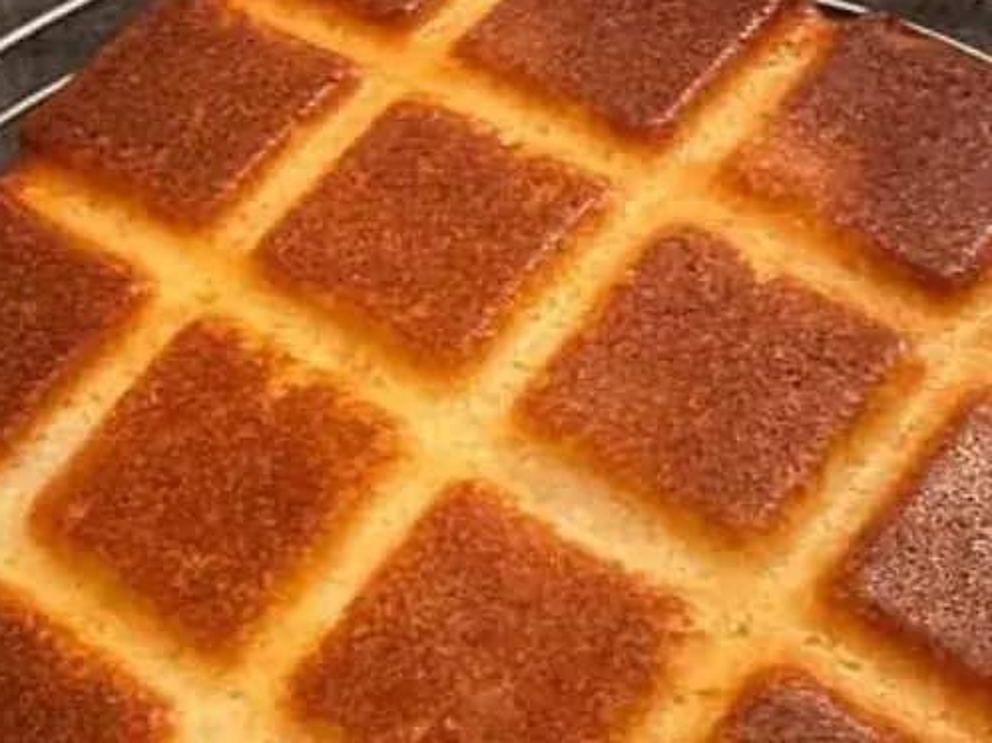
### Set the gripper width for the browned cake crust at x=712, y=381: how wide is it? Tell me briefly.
About 4.7 centimetres.

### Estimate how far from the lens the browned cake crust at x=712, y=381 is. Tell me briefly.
About 54.6 centimetres.

